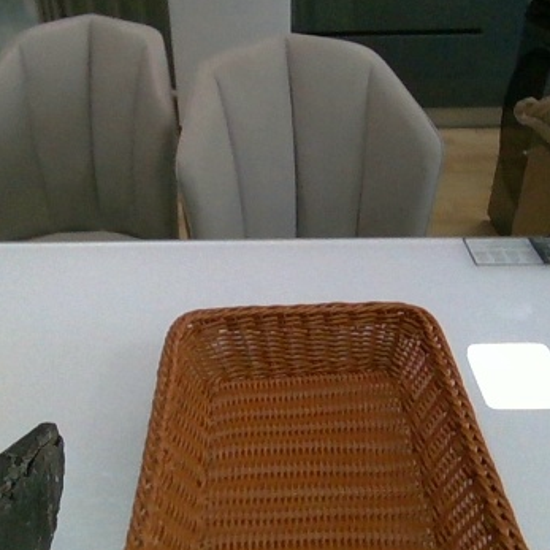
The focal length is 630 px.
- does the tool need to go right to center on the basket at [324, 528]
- Yes.
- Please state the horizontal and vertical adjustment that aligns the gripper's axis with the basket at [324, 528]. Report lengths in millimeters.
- Right: 29 millimeters, down: 309 millimeters.
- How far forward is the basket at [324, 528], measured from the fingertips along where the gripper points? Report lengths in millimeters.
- 244 millimeters.
